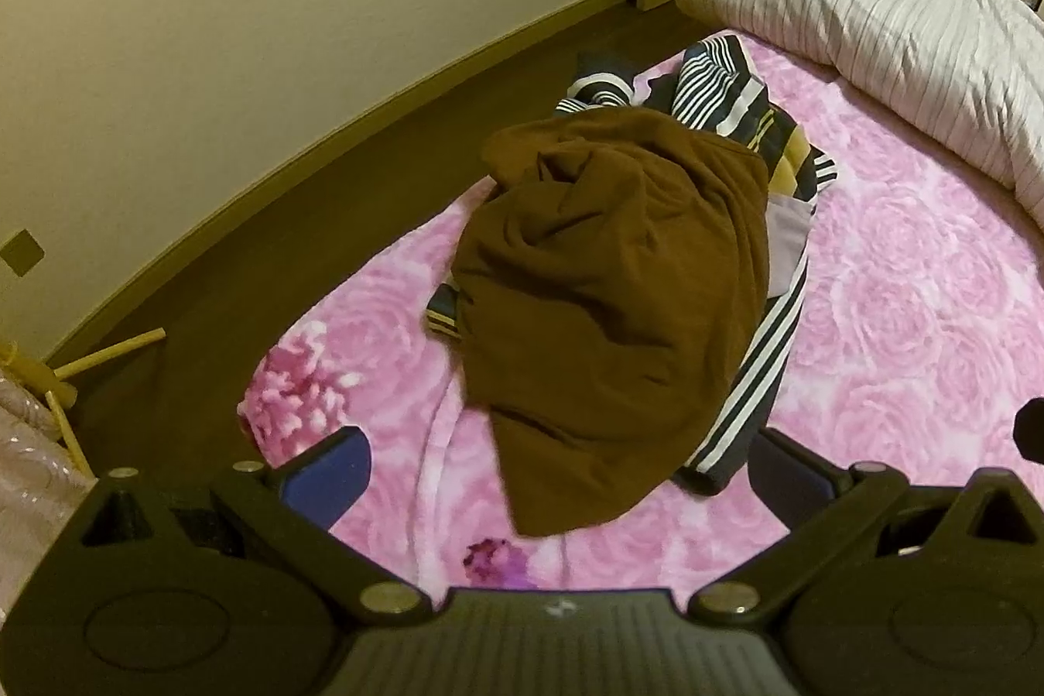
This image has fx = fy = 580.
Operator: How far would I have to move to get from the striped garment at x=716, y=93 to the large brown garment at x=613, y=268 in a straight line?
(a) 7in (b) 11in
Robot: (b) 11in
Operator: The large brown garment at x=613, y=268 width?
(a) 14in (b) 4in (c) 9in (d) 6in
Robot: (c) 9in
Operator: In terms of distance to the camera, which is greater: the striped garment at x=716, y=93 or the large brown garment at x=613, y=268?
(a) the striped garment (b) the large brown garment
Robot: (a) the striped garment
